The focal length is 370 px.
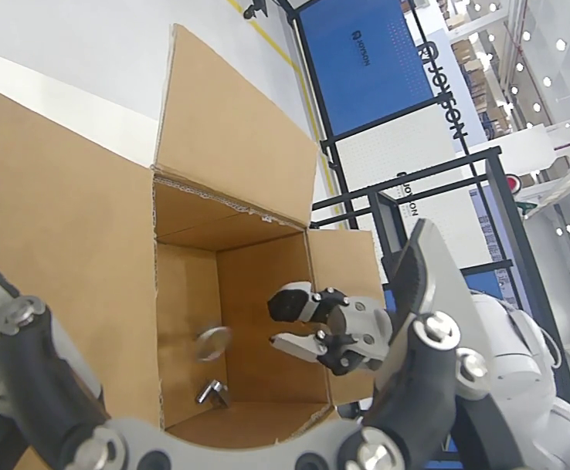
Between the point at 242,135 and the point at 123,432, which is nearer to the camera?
the point at 123,432

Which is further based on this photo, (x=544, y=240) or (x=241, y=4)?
(x=544, y=240)

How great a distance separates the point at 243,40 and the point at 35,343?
287.8 centimetres

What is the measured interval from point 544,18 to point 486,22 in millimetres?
676

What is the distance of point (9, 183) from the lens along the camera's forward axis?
147 mm

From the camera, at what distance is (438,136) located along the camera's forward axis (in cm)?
316.7

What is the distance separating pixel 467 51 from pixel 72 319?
17.861 ft

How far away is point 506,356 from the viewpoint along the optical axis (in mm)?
403

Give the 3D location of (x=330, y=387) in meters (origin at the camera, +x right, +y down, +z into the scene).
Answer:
(0.055, 0.189, 0.481)

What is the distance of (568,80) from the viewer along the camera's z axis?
463.9 centimetres

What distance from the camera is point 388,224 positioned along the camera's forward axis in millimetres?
1235

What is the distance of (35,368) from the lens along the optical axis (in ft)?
0.23

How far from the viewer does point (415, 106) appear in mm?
3220

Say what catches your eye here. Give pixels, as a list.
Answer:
- ring [215, 341]

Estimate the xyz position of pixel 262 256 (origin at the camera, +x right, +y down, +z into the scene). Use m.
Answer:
(-0.034, 0.031, 0.543)

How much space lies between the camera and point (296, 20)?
145.33 inches

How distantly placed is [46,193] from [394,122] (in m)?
3.45

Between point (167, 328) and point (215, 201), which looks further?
point (167, 328)
